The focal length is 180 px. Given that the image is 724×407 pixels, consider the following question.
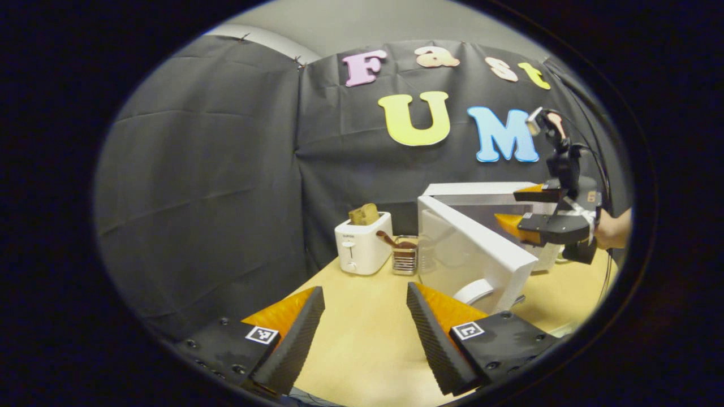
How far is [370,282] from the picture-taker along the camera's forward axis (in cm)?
49.9

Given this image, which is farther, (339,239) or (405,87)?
(405,87)

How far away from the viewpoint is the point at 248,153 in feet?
2.12

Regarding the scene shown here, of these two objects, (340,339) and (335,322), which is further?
(335,322)

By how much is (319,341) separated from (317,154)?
0.90 meters

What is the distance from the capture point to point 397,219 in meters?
0.87

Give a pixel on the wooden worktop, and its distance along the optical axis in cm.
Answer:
[367, 338], 27.6 cm

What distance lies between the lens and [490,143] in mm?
660

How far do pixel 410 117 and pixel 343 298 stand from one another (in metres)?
0.90

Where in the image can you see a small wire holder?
[404,257]

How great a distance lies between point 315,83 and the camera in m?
0.88

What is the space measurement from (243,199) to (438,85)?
1135mm

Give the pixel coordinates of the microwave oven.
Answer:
[481,226]

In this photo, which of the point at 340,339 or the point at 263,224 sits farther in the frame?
the point at 263,224

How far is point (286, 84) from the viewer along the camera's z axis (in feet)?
2.59

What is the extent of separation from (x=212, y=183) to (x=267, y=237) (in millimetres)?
363

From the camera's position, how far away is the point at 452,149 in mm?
743

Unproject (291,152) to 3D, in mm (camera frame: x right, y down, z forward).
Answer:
(-367, -328, 864)

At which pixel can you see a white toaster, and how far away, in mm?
(362, 246), 508 mm

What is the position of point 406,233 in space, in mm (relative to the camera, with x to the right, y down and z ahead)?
(228, 148, 873)

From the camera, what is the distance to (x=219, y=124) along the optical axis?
0.50 metres
